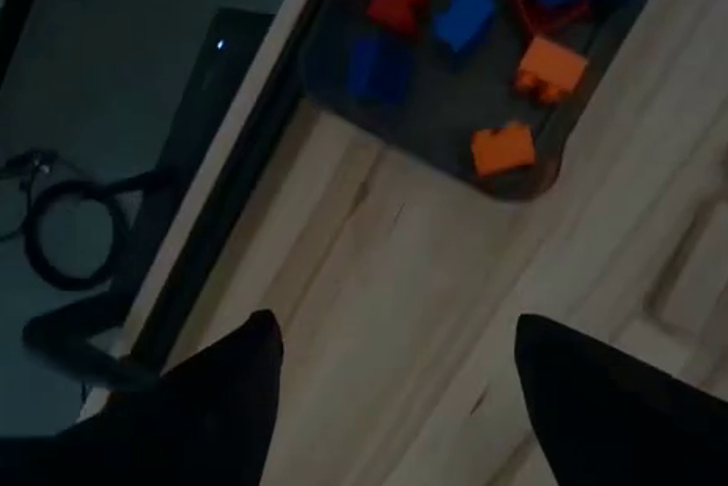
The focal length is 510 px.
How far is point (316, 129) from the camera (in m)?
0.331
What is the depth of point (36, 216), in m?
1.300
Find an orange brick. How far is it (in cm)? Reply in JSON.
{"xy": [502, 147], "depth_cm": 27.0}
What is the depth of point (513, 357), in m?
0.326
